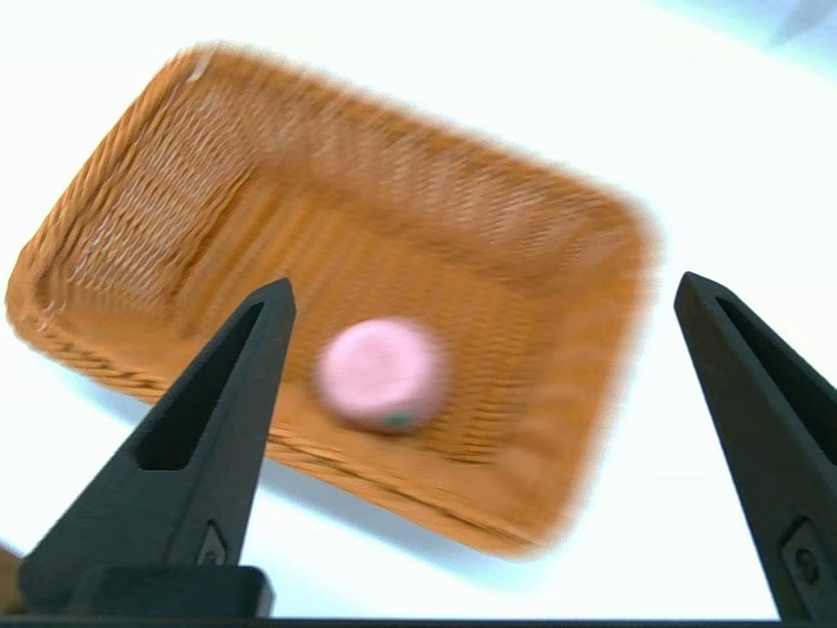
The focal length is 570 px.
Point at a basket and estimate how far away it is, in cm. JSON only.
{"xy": [261, 177], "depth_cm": 39.7}
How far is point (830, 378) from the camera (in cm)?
40.3
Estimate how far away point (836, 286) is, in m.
0.427
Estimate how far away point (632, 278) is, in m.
0.322
